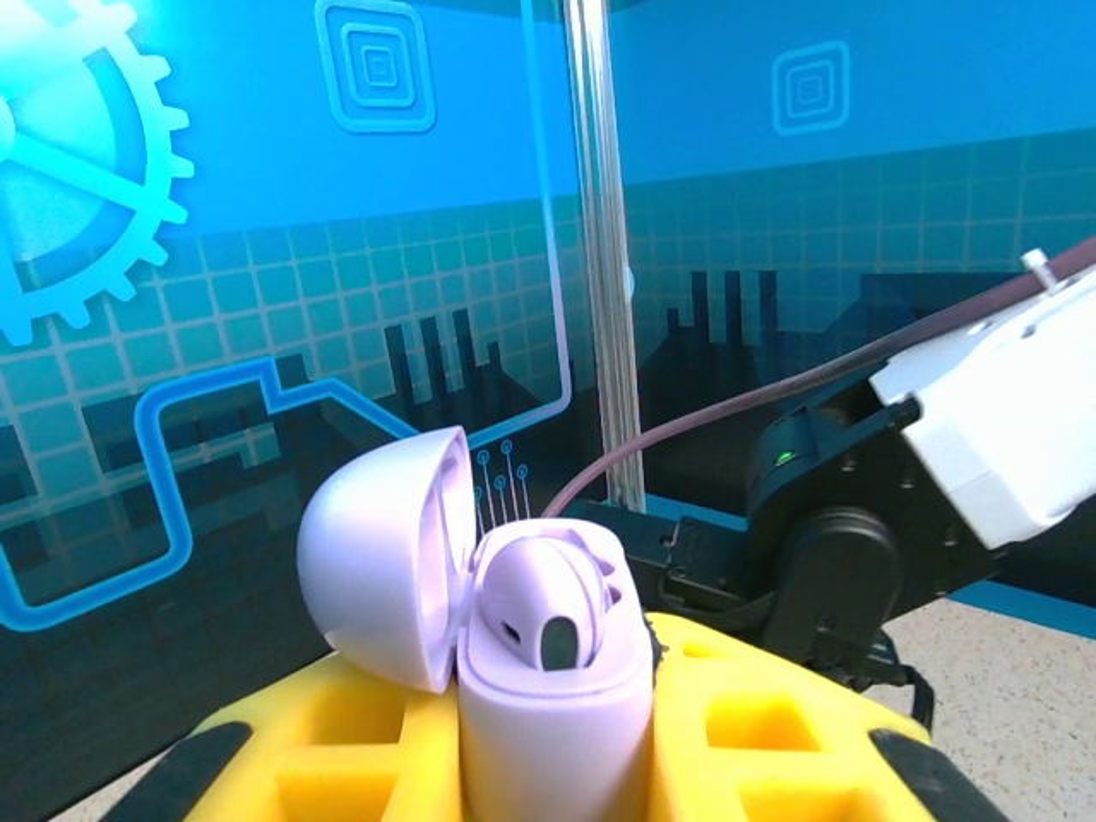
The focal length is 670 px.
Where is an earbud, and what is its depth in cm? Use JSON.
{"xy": [542, 600], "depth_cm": 6.5}
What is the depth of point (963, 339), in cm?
20.9
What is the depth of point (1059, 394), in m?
0.184
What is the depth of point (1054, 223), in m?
0.542
